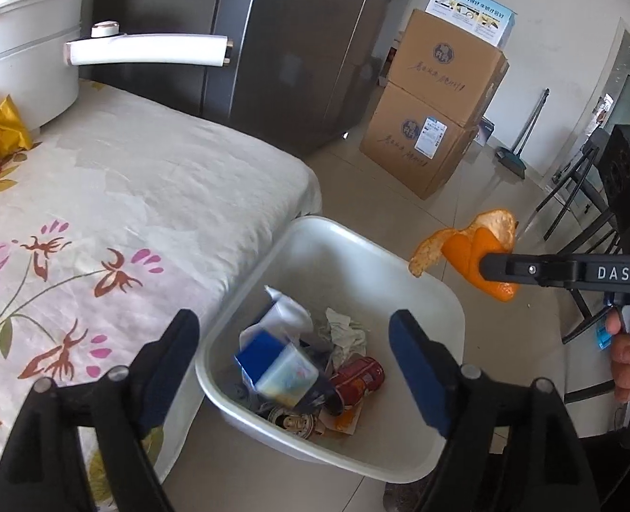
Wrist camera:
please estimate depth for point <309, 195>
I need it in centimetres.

28.1 cm

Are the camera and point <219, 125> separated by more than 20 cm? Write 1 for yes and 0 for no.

1

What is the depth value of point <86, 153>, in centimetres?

20.6 cm

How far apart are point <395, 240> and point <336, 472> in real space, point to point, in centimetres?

58.1 cm

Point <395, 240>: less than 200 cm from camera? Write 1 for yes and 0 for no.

1

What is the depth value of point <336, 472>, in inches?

14.4 in

